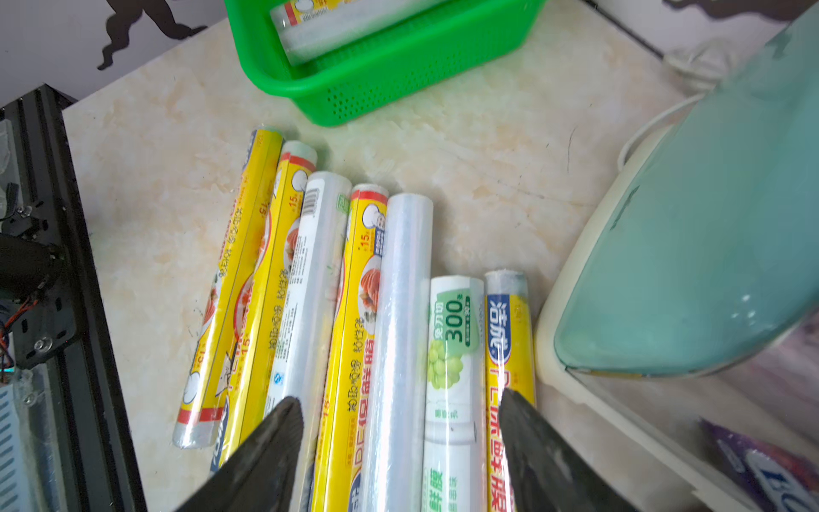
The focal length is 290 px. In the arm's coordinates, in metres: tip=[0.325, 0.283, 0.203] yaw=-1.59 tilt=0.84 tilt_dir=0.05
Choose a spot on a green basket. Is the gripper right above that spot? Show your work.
Green basket: pixel (465, 33)
Spot straight below the gripper: (415, 383)
Offset right in the picture ≈ 0.059 m
Offset up in the picture ≈ 0.317 m
Picture right, in the arm's axes = (cos(yaw), sin(yaw)) = (cos(-1.59), sin(-1.59)) = (-0.019, -1.000)
Picture up, in the arm's axes = (-sin(yaw), cos(yaw)) = (1.000, -0.019)
Move = offset right · picture right + offset up · picture up = 0.059 · (-0.019, -1.000) + 0.317 · (1.000, -0.019) = (0.316, -0.065) m
New position = tip + move = (0.325, 0.283) + (0.316, -0.065) = (0.641, 0.218) m
Length of the move = √(0.316² + (-0.065)²) = 0.323 m
Lined up (within 0.02 m)? 0.323 ≥ 0.02, so no
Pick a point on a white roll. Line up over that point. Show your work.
White roll: pixel (393, 445)
Spot straight below the gripper: (415, 383)
Offset right in the picture ≈ -0.017 m
Offset up in the picture ≈ -0.041 m
Picture right, in the arm's axes = (cos(yaw), sin(yaw)) = (cos(-1.59), sin(-1.59)) = (-0.019, -1.000)
Picture up, in the arm's axes = (-sin(yaw), cos(yaw)) = (1.000, -0.019)
Move = offset right · picture right + offset up · picture up = -0.017 · (-0.019, -1.000) + (-0.041) · (1.000, -0.019) = (-0.041, 0.018) m
New position = tip + move = (0.325, 0.283) + (-0.041, 0.018) = (0.284, 0.301) m
Length of the move = √((-0.041)² + 0.018²) = 0.045 m
Lined up to begin with (within 0.02 m)? 0.045 ≥ 0.02, so no
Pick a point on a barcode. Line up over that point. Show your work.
Barcode: pixel (311, 196)
Spot straight below the gripper: (415, 383)
Offset right in the picture ≈ -0.102 m
Offset up in the picture ≈ 0.160 m
Picture right, in the arm's axes = (cos(yaw), sin(yaw)) = (cos(-1.59), sin(-1.59)) = (-0.019, -1.000)
Picture up, in the arm's axes = (-sin(yaw), cos(yaw)) = (1.000, -0.019)
Move = offset right · picture right + offset up · picture up = -0.102 · (-0.019, -1.000) + 0.160 · (1.000, -0.019) = (0.162, 0.099) m
New position = tip + move = (0.325, 0.283) + (0.162, 0.099) = (0.487, 0.382) m
Length of the move = √(0.162² + 0.099²) = 0.190 m
Lined up to begin with (within 0.02 m)? 0.190 ≥ 0.02, so no
